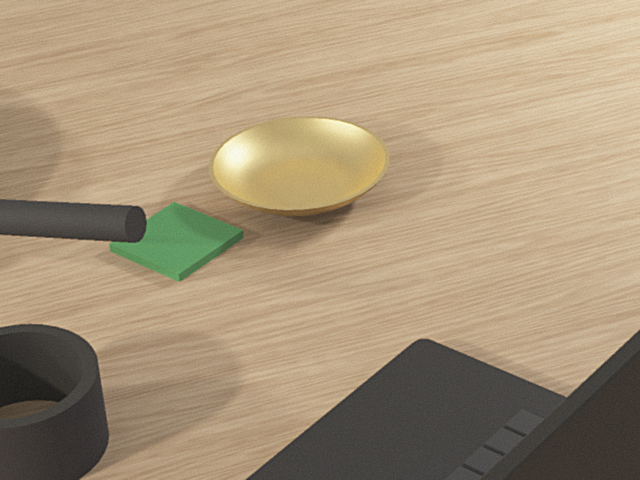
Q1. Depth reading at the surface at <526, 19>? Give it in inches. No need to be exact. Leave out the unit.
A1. 55

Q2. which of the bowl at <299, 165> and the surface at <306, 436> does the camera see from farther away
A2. bowl at <299, 165>

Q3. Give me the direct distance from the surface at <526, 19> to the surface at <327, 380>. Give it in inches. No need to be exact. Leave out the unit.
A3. 18

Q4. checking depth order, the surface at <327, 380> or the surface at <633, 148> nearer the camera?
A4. surface at <327, 380>

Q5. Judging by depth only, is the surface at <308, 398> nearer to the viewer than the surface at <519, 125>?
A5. Yes

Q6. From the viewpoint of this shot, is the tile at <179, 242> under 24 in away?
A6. No

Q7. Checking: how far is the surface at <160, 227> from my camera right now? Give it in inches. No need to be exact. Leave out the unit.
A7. 46

